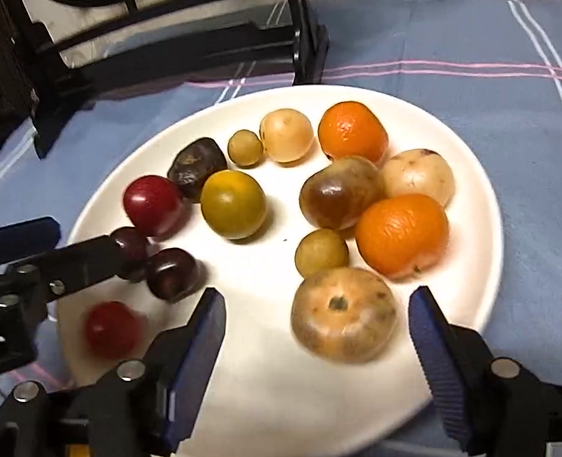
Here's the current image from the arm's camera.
Q1. Which of these is closer to the viewer: point (531,164) or point (251,83)?
A1. Point (531,164)

Q2. Tell me if point (422,374) is beyond 200 millimeters from the camera. Yes or no?
A2. No

Q3. Can you tell me whether point (551,38) or point (394,149) is closer to the camera?
A3. Point (394,149)

Q4. Estimate the distance between the camera and point (255,286). Roughly is fine.
A4. Approximately 208 millimeters

Q5. Is distance camera to point (48,383) smaller than 140 millimeters? Yes or no?
A5. No

Q6. In the actual world, point (551,38) is how far from point (422,374)? Roughly is fine.
A6. Approximately 338 millimeters

Q7. How much is the distance from point (251,83) to point (255,286)? Roughly is fine.
A7. Approximately 236 millimeters

